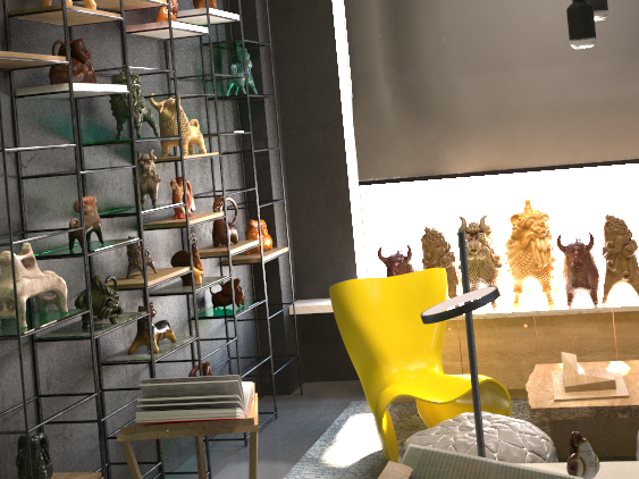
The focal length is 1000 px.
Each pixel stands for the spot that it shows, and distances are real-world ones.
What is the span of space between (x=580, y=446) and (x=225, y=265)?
160 inches

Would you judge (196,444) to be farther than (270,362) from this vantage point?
No

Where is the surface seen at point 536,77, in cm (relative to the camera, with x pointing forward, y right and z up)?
(633, 140, 103)

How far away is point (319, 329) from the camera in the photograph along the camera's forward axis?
22.9 ft

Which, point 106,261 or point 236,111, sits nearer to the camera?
point 106,261

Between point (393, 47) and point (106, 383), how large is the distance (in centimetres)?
295

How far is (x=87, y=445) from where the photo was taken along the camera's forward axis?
4719 millimetres

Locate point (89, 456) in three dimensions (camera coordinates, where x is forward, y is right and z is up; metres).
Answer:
(4.73, -1.01, -0.95)

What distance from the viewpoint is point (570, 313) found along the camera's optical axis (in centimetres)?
582

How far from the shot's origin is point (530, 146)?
6396 mm

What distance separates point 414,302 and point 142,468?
159cm

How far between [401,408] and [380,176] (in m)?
1.53

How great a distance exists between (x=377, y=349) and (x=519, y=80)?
6.96ft

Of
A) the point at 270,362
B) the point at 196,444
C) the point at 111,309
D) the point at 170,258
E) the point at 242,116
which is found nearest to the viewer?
the point at 111,309

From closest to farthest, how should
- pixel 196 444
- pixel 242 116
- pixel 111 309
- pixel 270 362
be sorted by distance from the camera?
pixel 111 309
pixel 196 444
pixel 270 362
pixel 242 116

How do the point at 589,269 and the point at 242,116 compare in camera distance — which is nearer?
the point at 589,269

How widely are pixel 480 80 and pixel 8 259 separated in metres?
3.52

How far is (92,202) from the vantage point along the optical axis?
14.8 feet

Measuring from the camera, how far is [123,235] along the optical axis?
509 centimetres

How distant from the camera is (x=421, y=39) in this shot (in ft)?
21.3

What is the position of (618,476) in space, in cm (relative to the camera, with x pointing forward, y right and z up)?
(240, 70, -55)

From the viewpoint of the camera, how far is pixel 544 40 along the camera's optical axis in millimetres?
6282

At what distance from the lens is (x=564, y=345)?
5895mm
